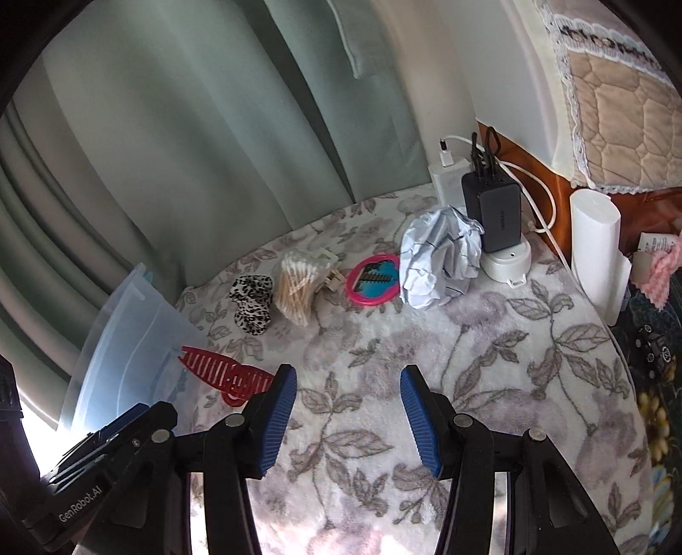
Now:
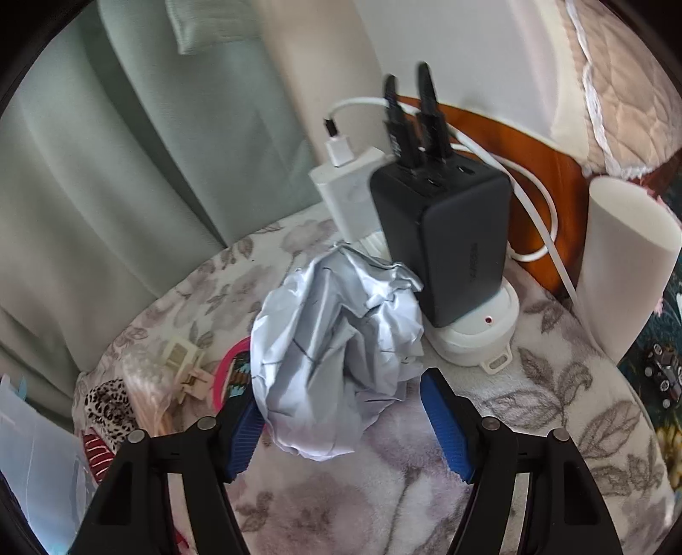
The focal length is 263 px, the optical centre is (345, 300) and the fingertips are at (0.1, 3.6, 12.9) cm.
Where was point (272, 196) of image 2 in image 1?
[393, 174]
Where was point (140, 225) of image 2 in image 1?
[297, 175]
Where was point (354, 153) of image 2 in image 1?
[453, 160]
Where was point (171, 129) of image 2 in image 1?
[333, 119]
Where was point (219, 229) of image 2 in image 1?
[353, 190]
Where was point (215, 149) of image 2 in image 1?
[362, 136]
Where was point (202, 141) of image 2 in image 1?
[354, 130]
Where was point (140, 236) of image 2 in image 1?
[295, 183]
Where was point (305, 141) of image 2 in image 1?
[419, 142]
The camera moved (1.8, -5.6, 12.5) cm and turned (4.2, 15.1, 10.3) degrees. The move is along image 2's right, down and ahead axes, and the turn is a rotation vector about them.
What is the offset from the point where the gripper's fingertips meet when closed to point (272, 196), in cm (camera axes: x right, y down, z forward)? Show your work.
Match in image 1: (393, 174)
Lens distortion: too large to triangulate
Depth by eye ≈ 24.9 cm
Right of the camera ≈ -7.5 cm
Down from the camera ≈ -10.8 cm
From the fingertips = (right, down, depth) - fingertips = (-7.5, -10.8, 24.9) - (0.1, 3.6, 12.9) = (-7.6, -14.4, 12.0) cm
Between the fingers? no
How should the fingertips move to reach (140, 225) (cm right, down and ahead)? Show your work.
Match in image 1: (297, 175)
Lens distortion: too large to triangulate
Depth by eye ≈ 18.5 cm
Right of the camera ≈ -19.5 cm
Down from the camera ≈ -7.2 cm
From the fingertips = (right, down, depth) - fingertips = (-19.5, -7.2, 18.5) - (0.1, 3.6, 12.9) = (-19.6, -10.8, 5.6) cm
Between the fingers? no
